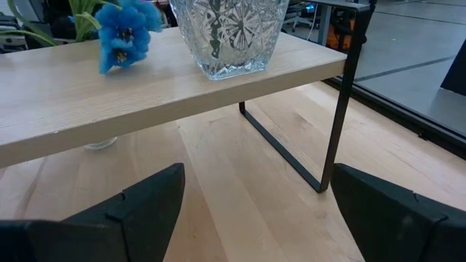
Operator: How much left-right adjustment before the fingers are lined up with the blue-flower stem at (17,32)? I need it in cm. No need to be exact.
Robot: left 29
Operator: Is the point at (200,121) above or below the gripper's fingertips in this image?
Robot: above
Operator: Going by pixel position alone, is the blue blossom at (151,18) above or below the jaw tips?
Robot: above
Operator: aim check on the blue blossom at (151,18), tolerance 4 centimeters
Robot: no
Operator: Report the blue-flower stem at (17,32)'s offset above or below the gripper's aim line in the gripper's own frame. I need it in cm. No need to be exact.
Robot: up 7
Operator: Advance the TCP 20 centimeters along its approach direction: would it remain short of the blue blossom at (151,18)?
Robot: no
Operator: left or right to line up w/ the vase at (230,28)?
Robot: left
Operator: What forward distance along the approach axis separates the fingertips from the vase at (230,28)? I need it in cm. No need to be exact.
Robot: 5
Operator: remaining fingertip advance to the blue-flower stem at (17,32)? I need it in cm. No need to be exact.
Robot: 23
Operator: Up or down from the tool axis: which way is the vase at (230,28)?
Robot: up
